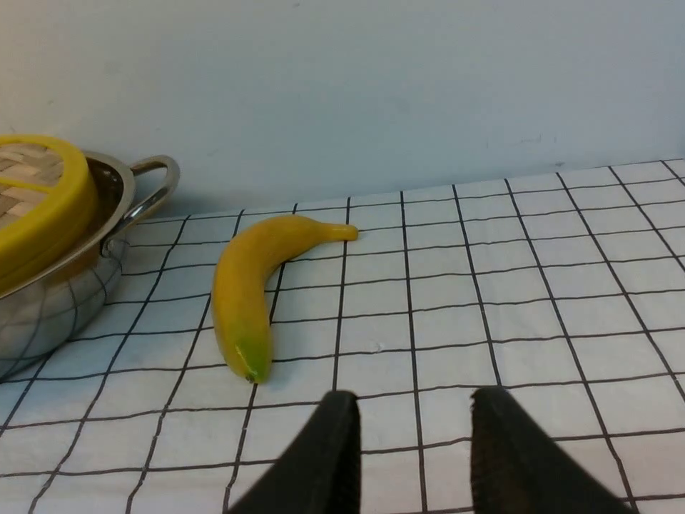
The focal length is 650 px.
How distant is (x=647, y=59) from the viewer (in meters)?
0.52

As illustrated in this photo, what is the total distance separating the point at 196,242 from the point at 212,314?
151 mm

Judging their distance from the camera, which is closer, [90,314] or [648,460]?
[648,460]

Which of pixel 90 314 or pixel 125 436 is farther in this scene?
pixel 90 314

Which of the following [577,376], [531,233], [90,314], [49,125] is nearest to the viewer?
[577,376]

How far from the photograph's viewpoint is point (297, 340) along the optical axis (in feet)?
1.37

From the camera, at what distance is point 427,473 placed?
0.31m

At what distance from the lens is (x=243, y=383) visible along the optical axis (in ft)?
1.27

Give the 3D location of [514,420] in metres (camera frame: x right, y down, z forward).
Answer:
(0.027, 0.025, 0.098)

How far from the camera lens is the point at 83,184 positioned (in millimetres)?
444

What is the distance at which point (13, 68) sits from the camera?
21.24 inches

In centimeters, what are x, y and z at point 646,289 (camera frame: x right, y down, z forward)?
(19.8, 2.1, 41.1)

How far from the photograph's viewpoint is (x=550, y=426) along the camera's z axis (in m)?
0.33

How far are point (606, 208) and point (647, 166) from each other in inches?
3.46

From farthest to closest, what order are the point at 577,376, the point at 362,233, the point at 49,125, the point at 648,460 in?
the point at 49,125 → the point at 362,233 → the point at 577,376 → the point at 648,460

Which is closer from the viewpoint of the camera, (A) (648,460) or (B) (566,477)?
(B) (566,477)

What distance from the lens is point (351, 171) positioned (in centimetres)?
58.2

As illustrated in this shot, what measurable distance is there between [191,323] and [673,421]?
0.993 feet

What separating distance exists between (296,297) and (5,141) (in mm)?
261

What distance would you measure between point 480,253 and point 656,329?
140mm

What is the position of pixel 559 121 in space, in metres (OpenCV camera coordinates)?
(0.188, -0.117, 0.551)

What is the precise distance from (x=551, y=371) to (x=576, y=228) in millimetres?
167

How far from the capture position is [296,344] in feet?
1.35
